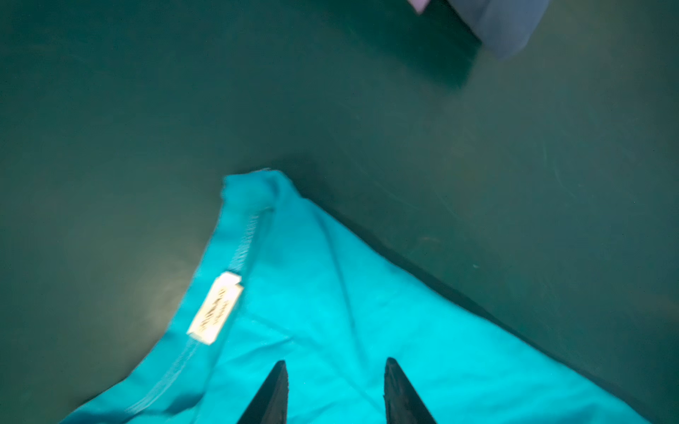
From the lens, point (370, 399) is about 17.4 cm away.
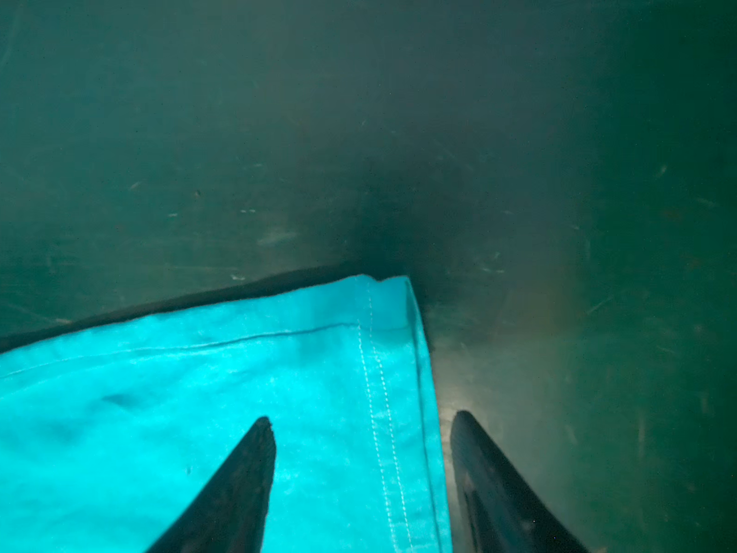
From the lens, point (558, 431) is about 12.1 cm away.
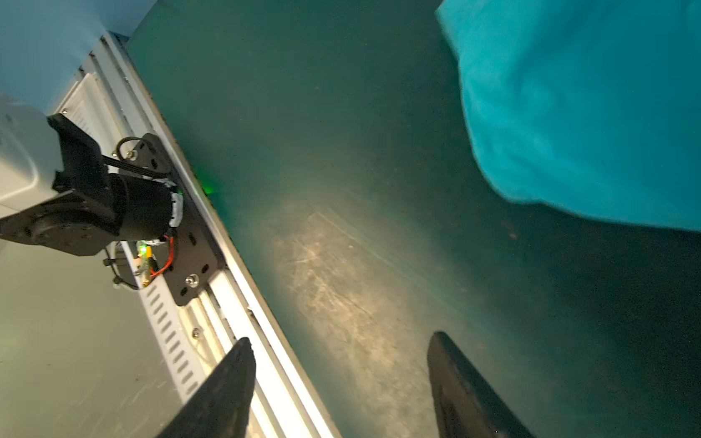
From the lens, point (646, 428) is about 18.8 cm away.
